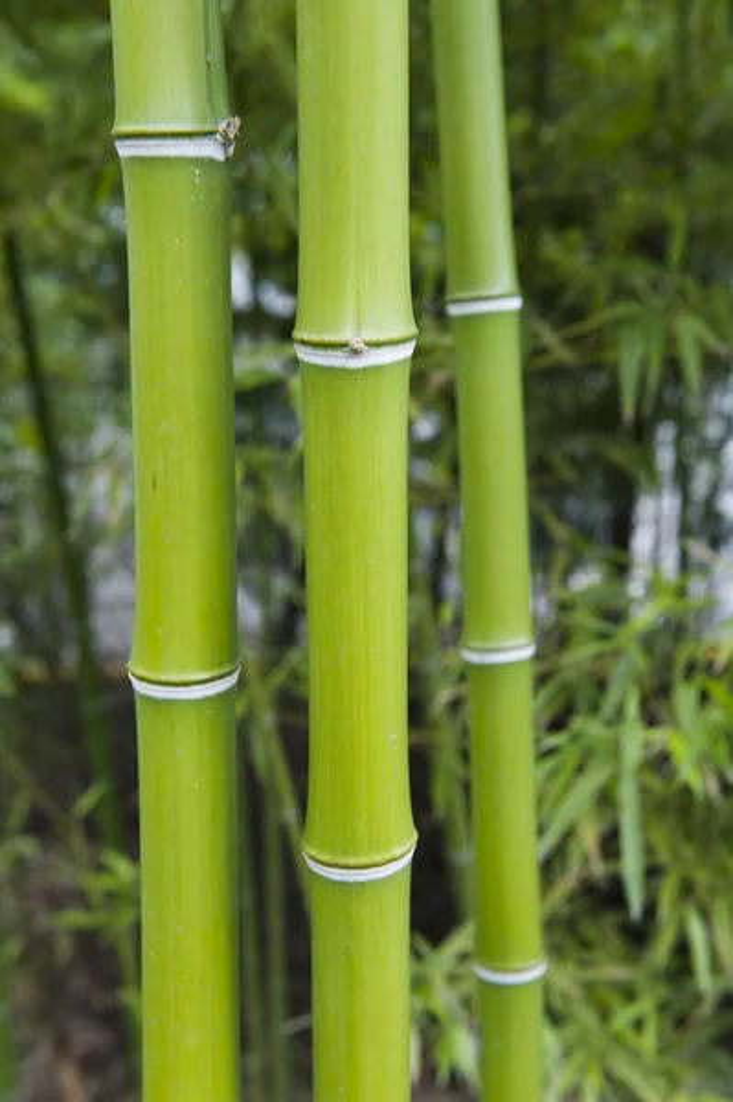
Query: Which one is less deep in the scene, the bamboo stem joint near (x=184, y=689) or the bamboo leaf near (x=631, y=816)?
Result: That would be the bamboo stem joint.
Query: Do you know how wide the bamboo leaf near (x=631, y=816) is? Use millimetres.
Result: Close to 13 mm.
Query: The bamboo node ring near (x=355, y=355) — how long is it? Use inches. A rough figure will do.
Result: 2 in end to end.
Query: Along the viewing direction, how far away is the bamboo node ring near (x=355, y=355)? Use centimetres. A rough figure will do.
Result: Close to 68 cm.
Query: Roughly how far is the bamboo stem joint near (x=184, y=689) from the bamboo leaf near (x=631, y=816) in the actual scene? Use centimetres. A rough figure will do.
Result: Straight line: 40 cm.
